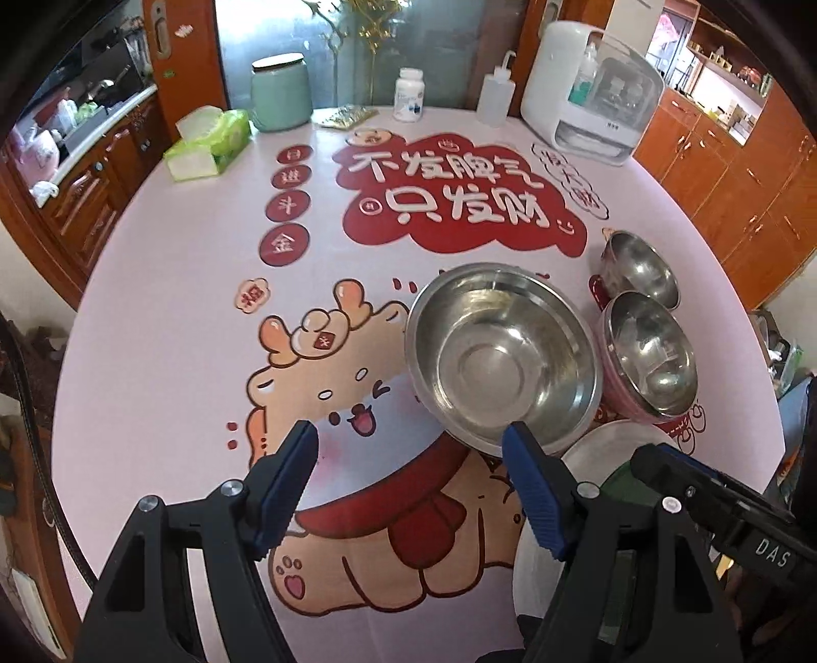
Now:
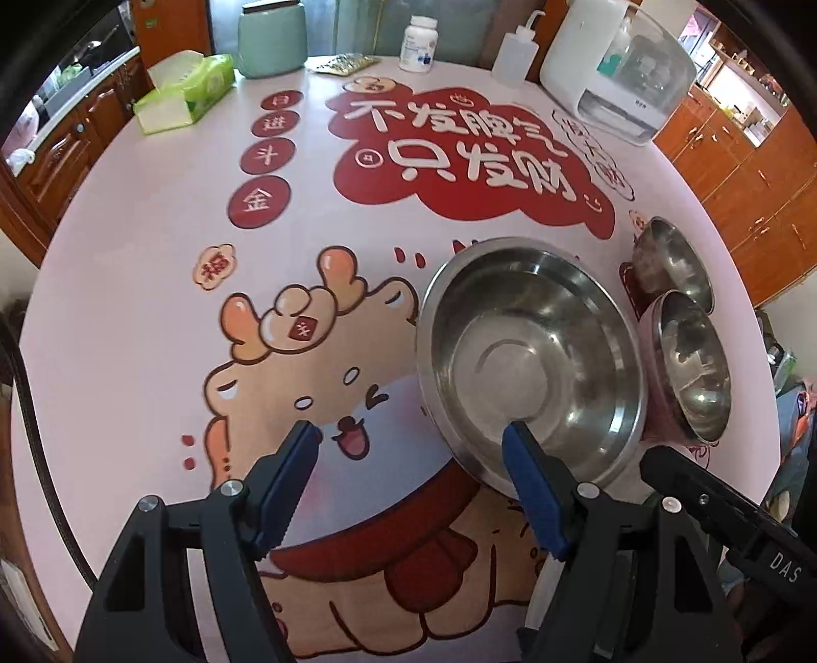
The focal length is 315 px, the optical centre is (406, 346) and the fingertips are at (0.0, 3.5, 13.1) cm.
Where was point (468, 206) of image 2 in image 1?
[452, 241]
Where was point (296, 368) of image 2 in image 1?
[319, 370]
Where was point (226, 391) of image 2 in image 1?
[265, 388]
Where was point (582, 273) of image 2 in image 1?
[540, 286]
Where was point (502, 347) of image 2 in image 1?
[479, 350]
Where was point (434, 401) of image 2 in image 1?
[424, 392]
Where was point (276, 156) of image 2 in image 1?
[295, 206]
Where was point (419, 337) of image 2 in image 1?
[407, 345]
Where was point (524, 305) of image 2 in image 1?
[496, 316]
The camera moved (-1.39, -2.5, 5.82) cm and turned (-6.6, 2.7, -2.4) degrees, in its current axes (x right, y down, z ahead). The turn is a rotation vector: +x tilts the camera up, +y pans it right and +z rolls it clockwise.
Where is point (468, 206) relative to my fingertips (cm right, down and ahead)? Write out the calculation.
Same point in image 1: (452, 241)
Lens distortion: too large to triangulate
Depth ≈ 24.6 cm
Right of the camera ≈ 5.3 cm
Down from the camera ≈ -11.9 cm
From the fingertips = (right, down, depth) − fingertips = (5.3, -11.9, 24.6) − (0.0, 3.5, 13.1) = (5.3, -15.4, 11.5) cm
Between the fingers? no
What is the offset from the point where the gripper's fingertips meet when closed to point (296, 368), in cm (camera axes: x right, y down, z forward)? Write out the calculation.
Same point in image 1: (319, 370)
Lens distortion: small
Corrected for the turn = (319, 370) rotated by (6.6, -2.7, 2.4) degrees = (303, 330)
Disparity in y = 330 − 368 = -38 px
Pixels from centre = 330 − 346 = -16 px
Depth = (focal length × move down − pixels from centre × move ahead) / disparity = (315 × (-2.5) − (-16) × 5.82) / (-38) = (-787.5 − (-93.12)) / (-38) = -694.38 / (-38) = 18.3 cm
Right of the camera ≈ -6.7 cm
Down from the camera ≈ 1.4 cm
From the fingertips = (right, down, depth) − fingertips = (-6.7, 1.4, 18.3) − (0.0, 3.5, 13.1) = (-6.7, -2.1, 5.2) cm
Between the fingers? no
